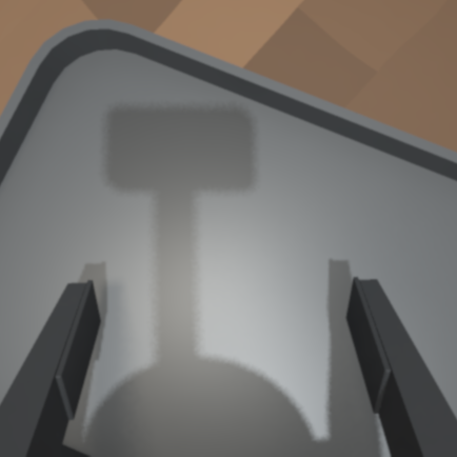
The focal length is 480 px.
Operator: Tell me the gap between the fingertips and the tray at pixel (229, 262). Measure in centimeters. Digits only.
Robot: 2.3
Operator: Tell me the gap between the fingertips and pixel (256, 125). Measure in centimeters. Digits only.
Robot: 6.8
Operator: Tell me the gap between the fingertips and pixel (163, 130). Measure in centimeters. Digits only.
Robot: 6.9
